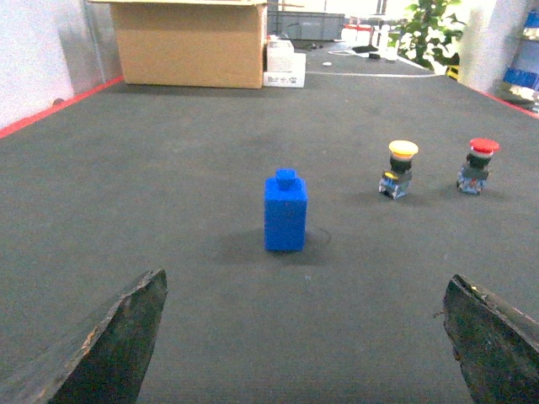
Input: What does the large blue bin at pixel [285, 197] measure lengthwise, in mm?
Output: About 95 mm.
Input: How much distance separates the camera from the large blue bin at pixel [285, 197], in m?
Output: It's 0.365 m away.
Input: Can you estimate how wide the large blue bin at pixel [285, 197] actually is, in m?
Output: My estimate is 0.045 m.
